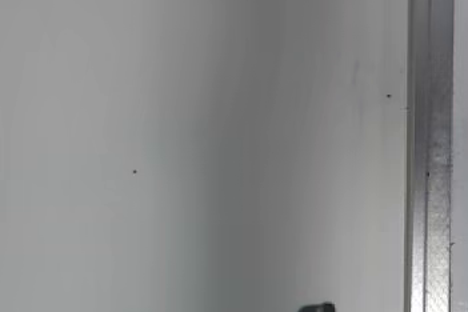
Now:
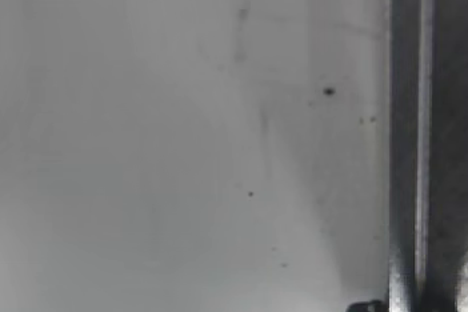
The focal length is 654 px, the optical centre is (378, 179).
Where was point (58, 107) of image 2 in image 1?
[281, 101]
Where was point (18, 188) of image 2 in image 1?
[257, 136]
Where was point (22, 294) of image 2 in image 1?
[247, 187]
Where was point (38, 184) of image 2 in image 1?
[266, 134]
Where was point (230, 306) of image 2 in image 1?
[340, 193]
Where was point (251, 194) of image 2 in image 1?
[354, 139]
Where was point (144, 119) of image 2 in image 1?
[315, 106]
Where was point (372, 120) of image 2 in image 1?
[405, 107]
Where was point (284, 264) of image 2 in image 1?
[365, 173]
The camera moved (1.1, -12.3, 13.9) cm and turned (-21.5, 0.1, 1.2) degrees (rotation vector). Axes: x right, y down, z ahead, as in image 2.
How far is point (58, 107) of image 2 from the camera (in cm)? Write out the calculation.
In image 1: (281, 101)
Lens distortion: small
Without the rotation = (281, 101) rotated by (21.5, -0.1, -1.2) degrees = (263, -171)
Disparity in y = -171 - 107 = -278 px
Pixels from centre = -171 - 179 = -350 px
Depth = (focal length * move down - pixels from centre * move ahead) / disparity = (654 * (-12.3) - (-350) * 13.9) / (-278) = (-8044.2 - (-4865)) / (-278) = -3179.2 / (-278) = 11.4 cm
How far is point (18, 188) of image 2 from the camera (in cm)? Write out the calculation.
In image 1: (257, 136)
Lens distortion: small
Without the rotation = (257, 136) rotated by (21.5, -0.1, -1.2) degrees = (240, -127)
Disparity in y = -127 - 188 = -315 px
Pixels from centre = -127 - 179 = -306 px
Depth = (focal length * move down - pixels from centre * move ahead) / disparity = (654 * (-12.3) - (-306) * 13.9) / (-315) = (-8044.2 - (-4253.4)) / (-315) = -3790.8 / (-315) = 12.0 cm
